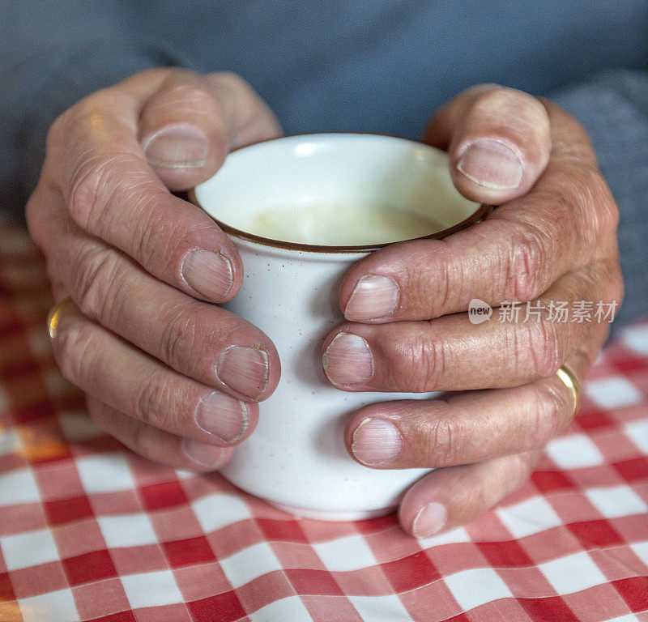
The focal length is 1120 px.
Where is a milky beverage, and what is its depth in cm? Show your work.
Position in the image: (339, 223)
Opposite edges: (242, 223), (441, 224)
Span in the image = √((441 − 242)² + (224 − 223)²) = 199 px
Actual span ≈ 5.8 cm
Distance = focal length × actual span / span in the image = 1120 × 5.8 / 199 = 32.6 cm
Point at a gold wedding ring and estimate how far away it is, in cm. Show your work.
Position in the image: (570, 385)
Opposite edges: (563, 365), (577, 409)
Span in the image = √((577 − 563)² + (409 − 365)²) = 46 px
Actual span ≈ 1.4 cm
Distance = focal length × actual span / span in the image = 1120 × 1.4 / 46 = 34.1 cm
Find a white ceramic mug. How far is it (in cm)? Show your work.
Position in the image: (313, 308)
Opposite edges: (304, 513), (333, 134)
Span in the image = √((333 − 304)² + (513 − 134)²) = 380 px
Actual span ≈ 10.3 cm
Distance = focal length × actual span / span in the image = 1120 × 10.3 / 380 = 30.4 cm
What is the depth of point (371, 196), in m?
0.342
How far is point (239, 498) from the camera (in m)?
0.325
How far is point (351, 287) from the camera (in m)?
0.269
